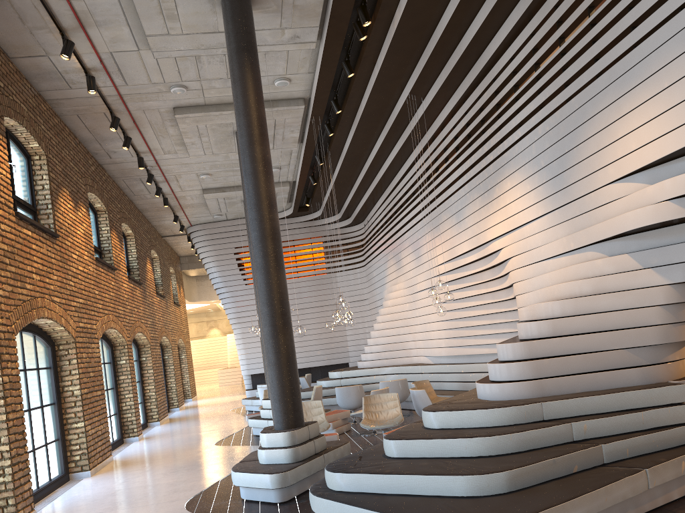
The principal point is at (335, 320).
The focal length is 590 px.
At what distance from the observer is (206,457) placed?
9.96 metres

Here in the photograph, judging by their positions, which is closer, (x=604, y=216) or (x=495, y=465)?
(x=495, y=465)

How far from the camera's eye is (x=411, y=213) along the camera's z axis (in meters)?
12.9

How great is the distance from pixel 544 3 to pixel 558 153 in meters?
1.77

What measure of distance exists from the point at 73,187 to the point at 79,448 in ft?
15.2

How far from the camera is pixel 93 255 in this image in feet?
37.4

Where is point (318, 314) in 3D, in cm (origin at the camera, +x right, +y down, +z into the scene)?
(-56, -20, 1969)

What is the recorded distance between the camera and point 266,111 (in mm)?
10787

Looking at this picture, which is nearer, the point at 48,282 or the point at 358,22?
the point at 358,22

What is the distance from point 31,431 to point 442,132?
8258 mm

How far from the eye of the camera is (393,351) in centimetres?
1433

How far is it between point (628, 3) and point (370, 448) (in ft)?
15.6

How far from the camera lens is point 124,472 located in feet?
31.1

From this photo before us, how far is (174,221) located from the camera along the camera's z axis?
1764 centimetres

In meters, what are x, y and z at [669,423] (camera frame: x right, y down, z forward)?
(2.93, 0.91, 5.18)

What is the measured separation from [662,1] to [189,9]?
5.30 meters

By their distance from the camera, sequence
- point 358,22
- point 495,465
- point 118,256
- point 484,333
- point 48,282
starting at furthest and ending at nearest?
point 118,256, point 484,333, point 48,282, point 358,22, point 495,465

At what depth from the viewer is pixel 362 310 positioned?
19275 mm

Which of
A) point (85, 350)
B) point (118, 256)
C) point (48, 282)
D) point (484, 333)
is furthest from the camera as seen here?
point (118, 256)

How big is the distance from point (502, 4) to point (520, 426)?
16.7ft

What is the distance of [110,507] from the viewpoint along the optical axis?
7191mm

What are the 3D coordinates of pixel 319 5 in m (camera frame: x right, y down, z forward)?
(-0.21, -4.07, 7.63)
